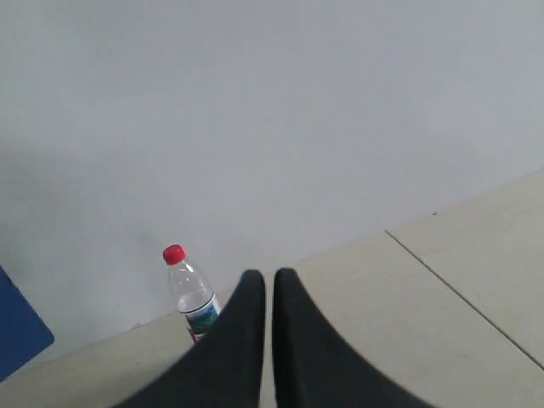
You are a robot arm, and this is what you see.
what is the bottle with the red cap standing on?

it's standing on a pale, flat surface that looks like a tabletop.

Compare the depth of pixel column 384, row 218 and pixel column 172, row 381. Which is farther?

In this photo, of pixel column 384, row 218 and pixel column 172, row 381, the more distant one is pixel column 384, row 218.

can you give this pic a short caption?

tilted gripper view of a bottle by a plain wall

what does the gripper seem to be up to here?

possibly reaching for a bottle

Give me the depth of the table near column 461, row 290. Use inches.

The photo places the table near column 461, row 290 at a depth of 28.2in.

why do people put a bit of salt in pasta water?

it seasons the pasta while it cooks.

